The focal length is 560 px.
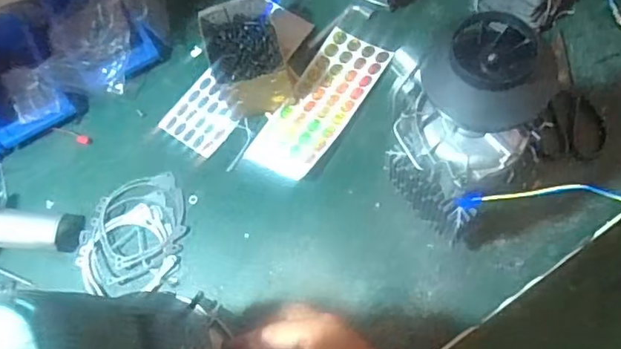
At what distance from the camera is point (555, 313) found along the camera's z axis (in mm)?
1319

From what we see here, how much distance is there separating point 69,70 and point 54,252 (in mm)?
263

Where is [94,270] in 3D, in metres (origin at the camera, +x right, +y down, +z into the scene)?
(-0.287, 0.127, 0.751)

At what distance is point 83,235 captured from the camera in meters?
0.77

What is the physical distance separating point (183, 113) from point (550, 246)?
0.54 m

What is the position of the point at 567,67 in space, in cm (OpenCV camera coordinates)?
(36.4, -15.2, 78.0)

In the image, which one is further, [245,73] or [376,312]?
[245,73]

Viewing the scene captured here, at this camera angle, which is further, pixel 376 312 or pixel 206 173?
pixel 206 173

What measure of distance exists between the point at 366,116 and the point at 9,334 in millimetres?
653

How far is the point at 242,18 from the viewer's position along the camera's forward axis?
79.6 centimetres

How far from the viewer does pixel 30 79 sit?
2.614ft

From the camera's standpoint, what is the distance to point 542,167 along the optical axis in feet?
2.35

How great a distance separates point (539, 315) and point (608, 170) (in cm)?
71.3

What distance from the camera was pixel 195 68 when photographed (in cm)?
86.1

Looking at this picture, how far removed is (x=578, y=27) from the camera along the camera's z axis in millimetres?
781

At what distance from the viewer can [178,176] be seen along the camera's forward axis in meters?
0.80

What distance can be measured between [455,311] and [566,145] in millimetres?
262

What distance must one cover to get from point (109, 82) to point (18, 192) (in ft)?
0.69

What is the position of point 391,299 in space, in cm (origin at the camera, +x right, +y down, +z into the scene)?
(10.2, 15.6, 70.5)

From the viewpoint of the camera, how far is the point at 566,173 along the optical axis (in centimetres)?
70.9
